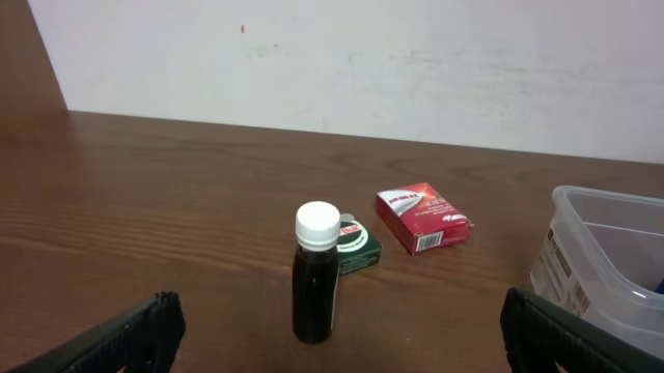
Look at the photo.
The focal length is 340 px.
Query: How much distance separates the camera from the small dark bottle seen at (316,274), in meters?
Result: 0.222 m.
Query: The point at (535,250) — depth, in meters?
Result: 0.375 m.
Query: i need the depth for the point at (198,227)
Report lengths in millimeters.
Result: 373 mm.
